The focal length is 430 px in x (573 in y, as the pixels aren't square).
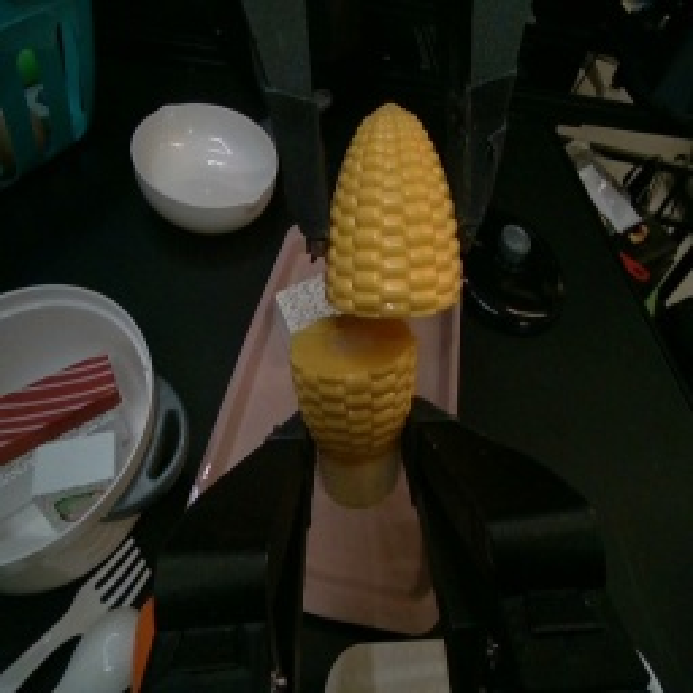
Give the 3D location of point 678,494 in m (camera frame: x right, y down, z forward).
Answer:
(0.241, 0.079, 0.307)

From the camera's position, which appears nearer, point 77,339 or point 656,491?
point 77,339

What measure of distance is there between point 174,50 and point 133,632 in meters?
0.444

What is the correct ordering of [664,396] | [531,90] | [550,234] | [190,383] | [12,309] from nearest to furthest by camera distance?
1. [12,309]
2. [190,383]
3. [664,396]
4. [550,234]
5. [531,90]

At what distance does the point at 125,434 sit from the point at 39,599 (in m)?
0.072

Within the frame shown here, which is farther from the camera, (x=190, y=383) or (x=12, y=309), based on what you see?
(x=190, y=383)

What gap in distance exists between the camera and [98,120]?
1.283 feet

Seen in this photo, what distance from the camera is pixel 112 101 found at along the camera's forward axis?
1.338ft

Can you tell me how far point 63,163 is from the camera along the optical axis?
35.9 centimetres

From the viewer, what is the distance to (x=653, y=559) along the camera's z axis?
0.280m

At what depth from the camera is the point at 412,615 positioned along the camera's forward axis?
0.759ft

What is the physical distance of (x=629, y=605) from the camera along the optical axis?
10.36 inches

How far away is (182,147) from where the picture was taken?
376mm

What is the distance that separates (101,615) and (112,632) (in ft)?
0.049

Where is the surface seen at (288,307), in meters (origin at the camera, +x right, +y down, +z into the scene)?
(-0.042, -0.023, 0.303)

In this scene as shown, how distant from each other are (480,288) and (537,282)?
0.053 metres

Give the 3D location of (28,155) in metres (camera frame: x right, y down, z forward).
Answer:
(-0.250, -0.114, 0.328)

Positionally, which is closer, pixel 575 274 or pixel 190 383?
pixel 190 383

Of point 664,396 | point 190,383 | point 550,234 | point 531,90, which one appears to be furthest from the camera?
point 531,90

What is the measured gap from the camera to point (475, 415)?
310 mm

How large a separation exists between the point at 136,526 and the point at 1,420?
8.0 centimetres

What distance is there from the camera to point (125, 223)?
0.339m

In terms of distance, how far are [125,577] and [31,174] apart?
276mm
